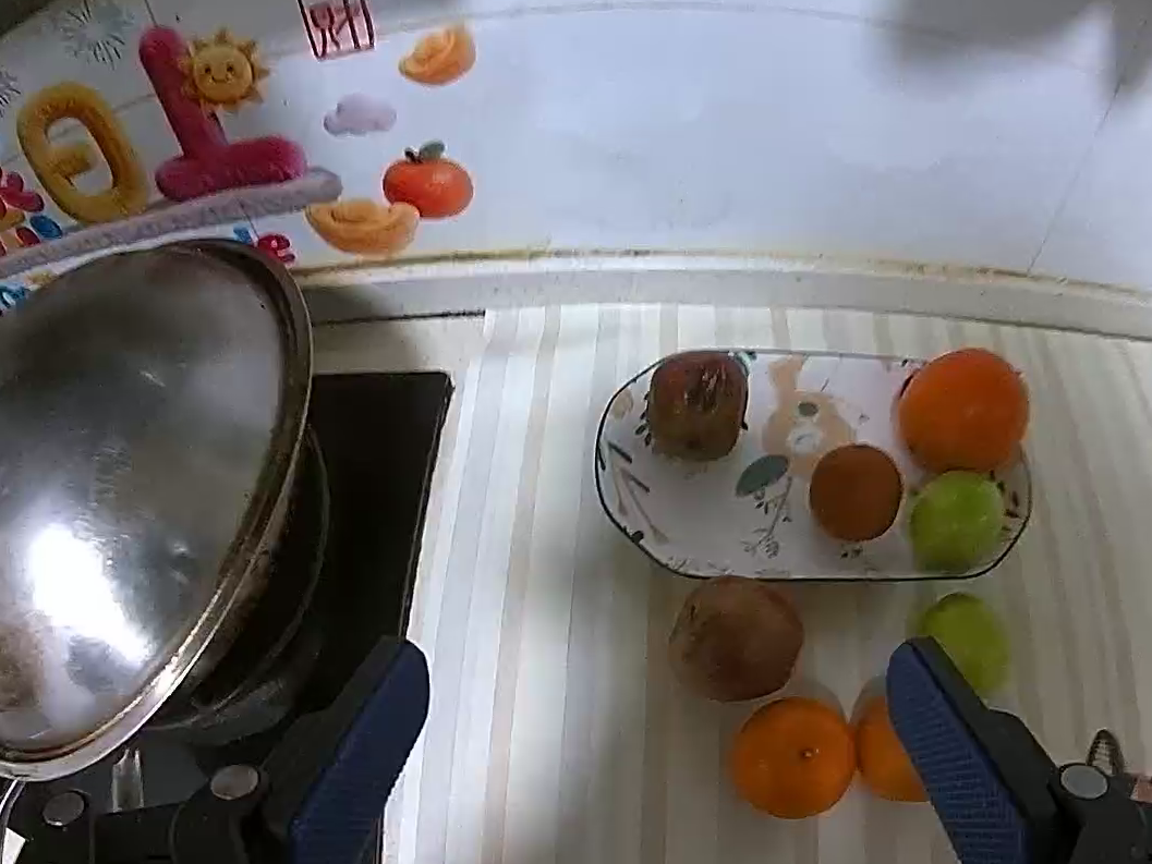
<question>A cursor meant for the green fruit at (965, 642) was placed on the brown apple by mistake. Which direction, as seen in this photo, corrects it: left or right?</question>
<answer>Right.</answer>
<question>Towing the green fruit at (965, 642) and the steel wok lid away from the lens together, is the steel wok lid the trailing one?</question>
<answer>Yes.</answer>
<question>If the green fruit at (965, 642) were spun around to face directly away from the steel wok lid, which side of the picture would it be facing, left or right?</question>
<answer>Right.</answer>
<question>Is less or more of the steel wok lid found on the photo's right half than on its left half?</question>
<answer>Less.</answer>
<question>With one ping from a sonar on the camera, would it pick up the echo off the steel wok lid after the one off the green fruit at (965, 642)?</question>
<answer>No.</answer>
